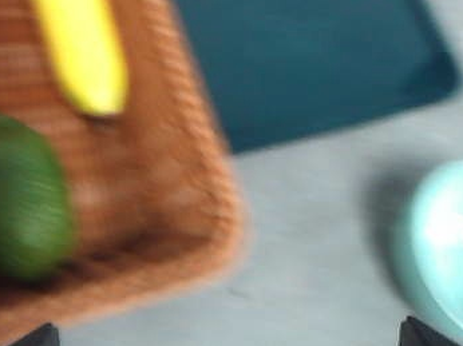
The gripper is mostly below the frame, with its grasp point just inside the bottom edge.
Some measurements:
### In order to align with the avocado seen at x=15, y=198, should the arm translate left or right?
My answer: left.

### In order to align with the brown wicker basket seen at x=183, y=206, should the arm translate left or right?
My answer: left.

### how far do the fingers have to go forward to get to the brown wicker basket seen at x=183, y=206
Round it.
Roughly 21 centimeters.

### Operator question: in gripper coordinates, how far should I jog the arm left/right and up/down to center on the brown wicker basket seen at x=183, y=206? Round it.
Move 3 centimeters to the left and 6 centimeters down.

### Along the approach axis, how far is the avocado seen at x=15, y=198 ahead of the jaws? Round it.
About 16 centimeters along the axis.

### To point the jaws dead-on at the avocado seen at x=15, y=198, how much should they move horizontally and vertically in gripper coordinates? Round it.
In the gripper's own frame, pointing the fingers straight at the avocado seen at x=15, y=198 calls for a shift of 10 centimeters to the left and 3 centimeters down.

